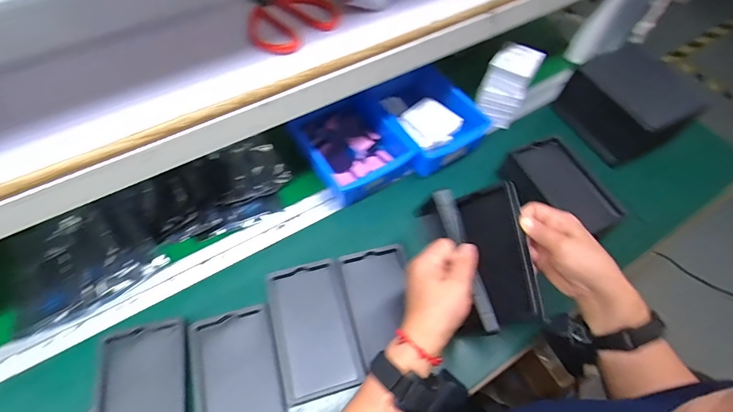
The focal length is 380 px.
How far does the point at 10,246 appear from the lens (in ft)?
1.61

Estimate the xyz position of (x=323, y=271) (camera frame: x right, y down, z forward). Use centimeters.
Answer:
(-5.7, 8.7, 50.2)

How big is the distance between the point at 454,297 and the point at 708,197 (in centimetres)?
58.7

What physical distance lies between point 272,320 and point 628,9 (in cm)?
76.2

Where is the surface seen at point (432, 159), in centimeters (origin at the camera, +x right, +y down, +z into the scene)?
(9.8, -6.9, 55.8)

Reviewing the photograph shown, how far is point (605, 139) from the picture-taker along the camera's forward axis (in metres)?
0.64

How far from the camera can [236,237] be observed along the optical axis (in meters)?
0.54

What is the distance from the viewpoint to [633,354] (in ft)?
1.28

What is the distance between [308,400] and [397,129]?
0.38 m

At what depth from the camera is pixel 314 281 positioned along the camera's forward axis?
0.50 meters

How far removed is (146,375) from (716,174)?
0.89 m

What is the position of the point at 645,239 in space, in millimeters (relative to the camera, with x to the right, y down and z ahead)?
(517, 62, 701)

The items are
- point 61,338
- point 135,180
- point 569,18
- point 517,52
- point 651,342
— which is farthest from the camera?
point 569,18

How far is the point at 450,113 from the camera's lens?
1.969 ft

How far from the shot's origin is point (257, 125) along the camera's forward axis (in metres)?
0.63

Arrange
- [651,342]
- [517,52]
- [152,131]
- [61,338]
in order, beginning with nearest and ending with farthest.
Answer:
[152,131] < [651,342] < [61,338] < [517,52]

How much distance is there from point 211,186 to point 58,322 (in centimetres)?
24.5

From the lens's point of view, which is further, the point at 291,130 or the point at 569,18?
the point at 569,18

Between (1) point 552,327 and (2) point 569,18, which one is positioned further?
(2) point 569,18

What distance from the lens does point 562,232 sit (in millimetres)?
409

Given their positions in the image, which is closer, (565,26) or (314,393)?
(314,393)

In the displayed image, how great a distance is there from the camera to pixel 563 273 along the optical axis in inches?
15.92

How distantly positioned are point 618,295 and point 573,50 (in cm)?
56.7
